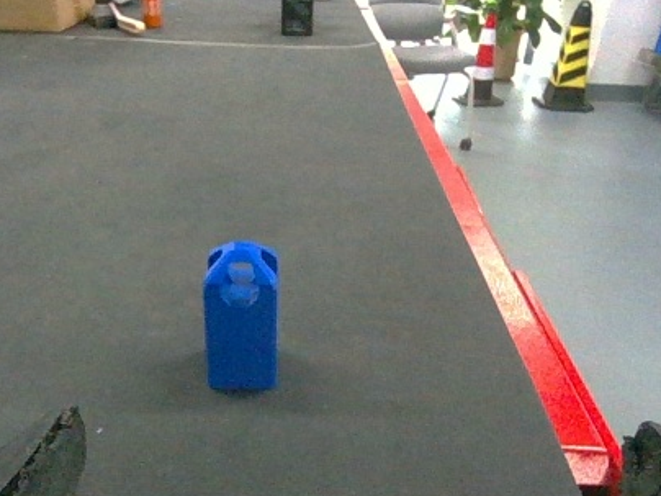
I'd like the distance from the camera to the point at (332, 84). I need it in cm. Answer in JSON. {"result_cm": 117.1}
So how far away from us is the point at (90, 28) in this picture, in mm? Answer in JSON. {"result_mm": 1530}
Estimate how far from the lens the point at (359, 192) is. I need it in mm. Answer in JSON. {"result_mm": 757}
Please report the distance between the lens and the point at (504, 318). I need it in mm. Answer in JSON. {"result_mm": 534}
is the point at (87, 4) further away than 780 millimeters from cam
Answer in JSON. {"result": true}
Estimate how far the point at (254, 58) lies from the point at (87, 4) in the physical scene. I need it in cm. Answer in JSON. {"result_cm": 59.8}
